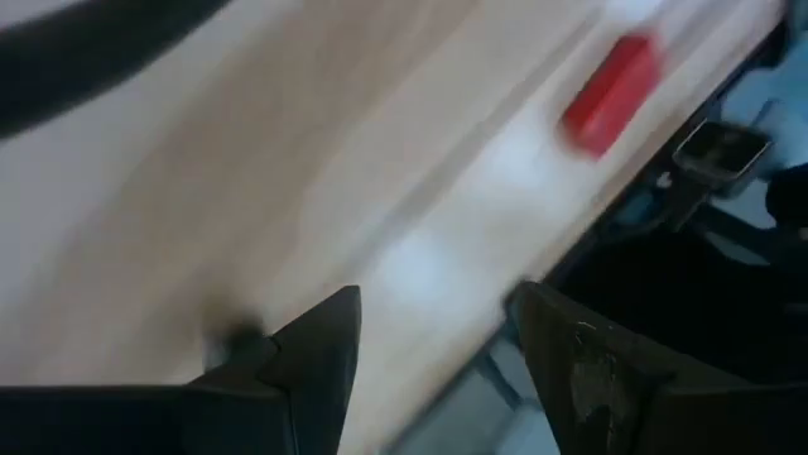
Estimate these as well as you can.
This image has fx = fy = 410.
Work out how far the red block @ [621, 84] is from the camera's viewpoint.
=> around 8.4 in
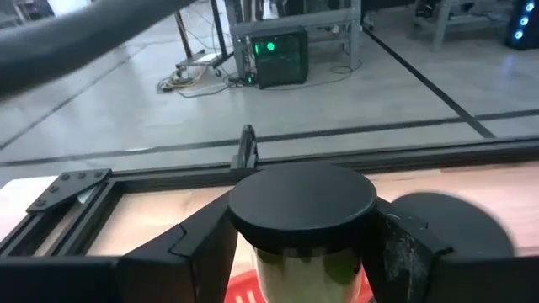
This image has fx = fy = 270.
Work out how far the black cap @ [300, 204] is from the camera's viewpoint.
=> around 3.3 in
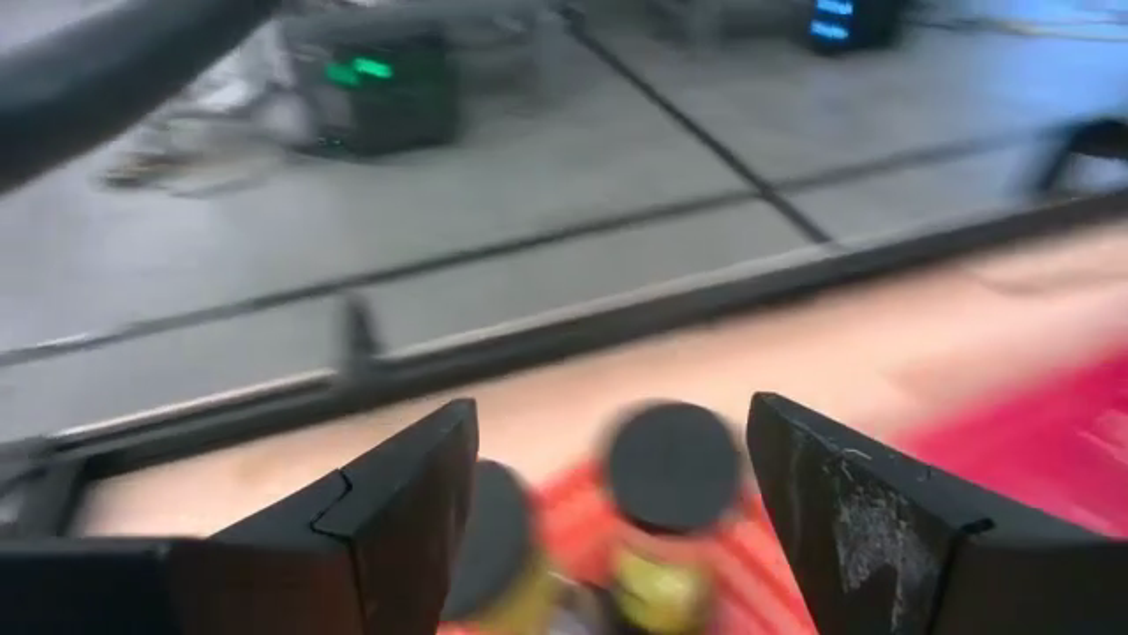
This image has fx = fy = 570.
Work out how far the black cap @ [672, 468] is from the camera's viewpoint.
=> around 6.7 in
